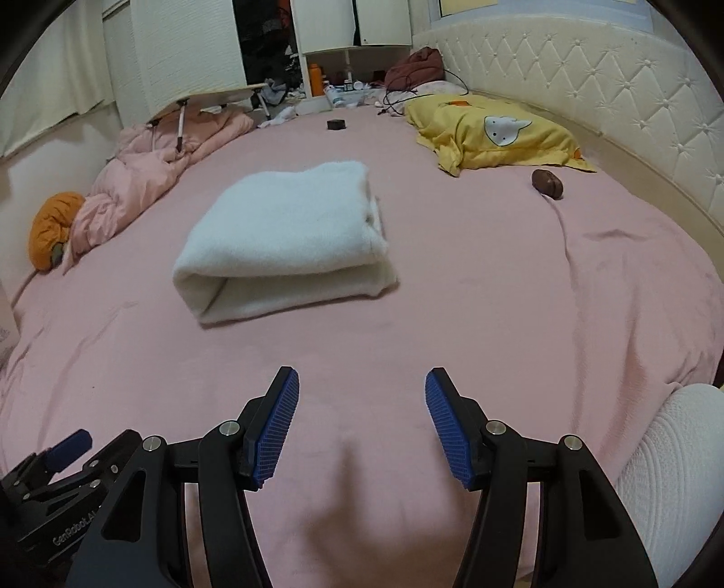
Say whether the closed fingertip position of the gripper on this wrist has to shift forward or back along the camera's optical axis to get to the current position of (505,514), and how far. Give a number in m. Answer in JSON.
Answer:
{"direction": "back", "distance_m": 0.086}

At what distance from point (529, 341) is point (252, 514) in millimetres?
255

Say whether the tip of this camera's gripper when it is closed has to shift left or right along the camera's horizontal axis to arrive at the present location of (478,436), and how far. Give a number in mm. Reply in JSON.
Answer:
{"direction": "right", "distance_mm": 35}

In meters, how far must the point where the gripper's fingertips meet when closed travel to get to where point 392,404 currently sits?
0.074

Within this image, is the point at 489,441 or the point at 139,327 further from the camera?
the point at 139,327

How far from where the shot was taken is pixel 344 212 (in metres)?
0.255

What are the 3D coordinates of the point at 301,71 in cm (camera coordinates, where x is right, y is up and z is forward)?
(-33.7, 134.0, 116.5)

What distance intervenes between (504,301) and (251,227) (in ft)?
0.840

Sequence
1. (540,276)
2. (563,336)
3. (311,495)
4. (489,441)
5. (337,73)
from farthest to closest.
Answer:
(337,73), (540,276), (563,336), (311,495), (489,441)

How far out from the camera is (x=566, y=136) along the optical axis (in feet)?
1.358

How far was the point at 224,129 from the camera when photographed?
0.999m

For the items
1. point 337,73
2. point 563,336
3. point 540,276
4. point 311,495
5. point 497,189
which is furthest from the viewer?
point 337,73

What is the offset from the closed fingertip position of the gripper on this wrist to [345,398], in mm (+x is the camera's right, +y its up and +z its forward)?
(-12, -34, 68)

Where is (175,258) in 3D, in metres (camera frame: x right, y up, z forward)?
(-0.304, 0.074, 0.383)

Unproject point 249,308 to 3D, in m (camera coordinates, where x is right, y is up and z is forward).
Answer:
(-0.111, -0.005, 0.264)

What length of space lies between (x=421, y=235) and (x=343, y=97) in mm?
1449

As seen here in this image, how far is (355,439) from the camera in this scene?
0.174 m

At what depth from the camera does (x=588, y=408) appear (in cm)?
14.9

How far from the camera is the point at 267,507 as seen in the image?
5.55 inches

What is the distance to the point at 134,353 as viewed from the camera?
0.805ft

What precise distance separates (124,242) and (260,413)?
0.707 meters

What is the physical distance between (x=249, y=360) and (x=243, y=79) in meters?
1.702

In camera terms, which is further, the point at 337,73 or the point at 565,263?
the point at 337,73

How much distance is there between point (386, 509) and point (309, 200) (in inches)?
11.66

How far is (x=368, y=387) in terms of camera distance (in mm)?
201

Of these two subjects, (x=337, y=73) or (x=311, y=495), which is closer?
(x=311, y=495)

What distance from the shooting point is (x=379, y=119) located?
2.988 feet
